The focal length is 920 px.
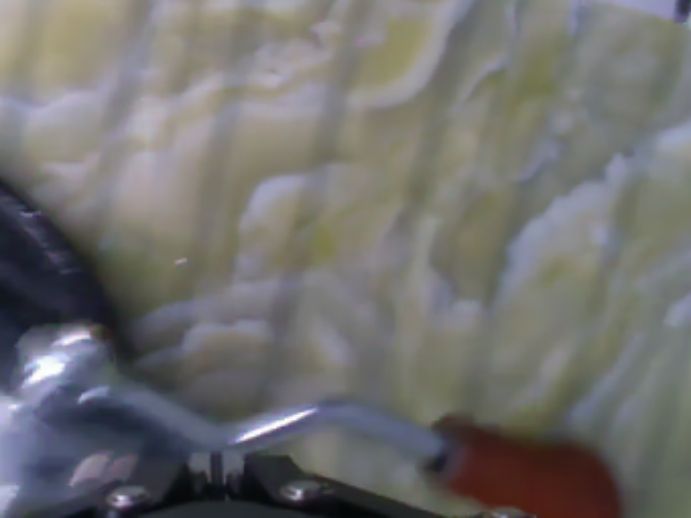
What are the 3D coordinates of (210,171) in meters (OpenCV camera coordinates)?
(-0.060, -0.039, 0.404)

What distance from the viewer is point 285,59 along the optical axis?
0.40 meters

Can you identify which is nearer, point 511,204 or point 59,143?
point 59,143

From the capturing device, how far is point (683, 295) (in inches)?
17.51

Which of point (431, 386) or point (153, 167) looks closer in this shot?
point (153, 167)

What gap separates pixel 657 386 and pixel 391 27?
20.6 centimetres

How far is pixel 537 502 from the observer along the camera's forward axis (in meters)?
0.41

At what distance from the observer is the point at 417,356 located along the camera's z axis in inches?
16.87

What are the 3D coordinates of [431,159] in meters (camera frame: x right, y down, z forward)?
(0.039, -0.045, 0.418)

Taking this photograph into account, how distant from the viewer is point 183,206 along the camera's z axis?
404 mm

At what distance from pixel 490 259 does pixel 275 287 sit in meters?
0.10

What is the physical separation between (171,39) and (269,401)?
169 millimetres

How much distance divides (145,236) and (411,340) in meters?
0.13

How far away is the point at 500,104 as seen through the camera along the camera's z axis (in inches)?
16.53

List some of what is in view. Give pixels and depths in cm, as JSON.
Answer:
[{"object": "orange-red knob", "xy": [533, 482], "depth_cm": 41.4}, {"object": "lever", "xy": [387, 429], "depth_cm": 40.6}]

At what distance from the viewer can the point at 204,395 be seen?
41.6cm

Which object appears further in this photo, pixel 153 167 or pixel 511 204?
pixel 511 204

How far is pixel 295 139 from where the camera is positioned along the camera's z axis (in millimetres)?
408
